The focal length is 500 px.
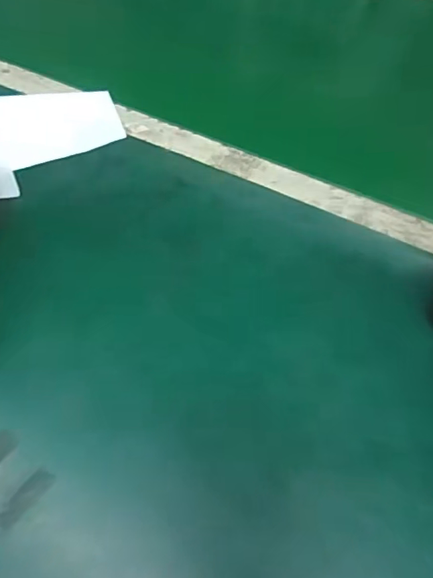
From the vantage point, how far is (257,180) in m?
0.490

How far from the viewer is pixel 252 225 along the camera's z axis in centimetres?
45.2

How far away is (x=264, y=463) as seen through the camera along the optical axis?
0.369 m

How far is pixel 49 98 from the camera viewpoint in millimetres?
540

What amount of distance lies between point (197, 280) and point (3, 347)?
0.168 metres

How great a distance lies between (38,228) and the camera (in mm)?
454

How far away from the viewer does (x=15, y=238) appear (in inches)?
17.67

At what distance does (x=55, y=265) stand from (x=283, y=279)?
7.84 inches

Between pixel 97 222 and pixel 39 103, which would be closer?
pixel 97 222

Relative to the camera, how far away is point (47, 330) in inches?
16.42

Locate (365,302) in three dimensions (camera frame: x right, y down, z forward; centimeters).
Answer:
(11.9, 0.9, 41.9)

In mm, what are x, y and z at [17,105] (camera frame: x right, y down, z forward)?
(-221, -203, 525)

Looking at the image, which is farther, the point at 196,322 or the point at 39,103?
the point at 39,103

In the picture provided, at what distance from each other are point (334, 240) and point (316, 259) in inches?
1.12

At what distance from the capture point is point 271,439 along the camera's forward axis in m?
0.375

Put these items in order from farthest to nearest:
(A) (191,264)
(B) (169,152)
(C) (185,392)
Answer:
(B) (169,152)
(A) (191,264)
(C) (185,392)

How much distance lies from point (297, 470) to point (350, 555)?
55mm

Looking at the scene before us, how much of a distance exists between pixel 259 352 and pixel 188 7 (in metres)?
0.783

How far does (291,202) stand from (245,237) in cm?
6.3

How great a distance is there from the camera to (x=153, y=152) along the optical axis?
0.506 m

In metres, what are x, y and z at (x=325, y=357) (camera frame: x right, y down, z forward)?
(0.081, 0.050, 0.397)

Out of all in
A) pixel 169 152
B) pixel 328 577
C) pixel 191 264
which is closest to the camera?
pixel 328 577
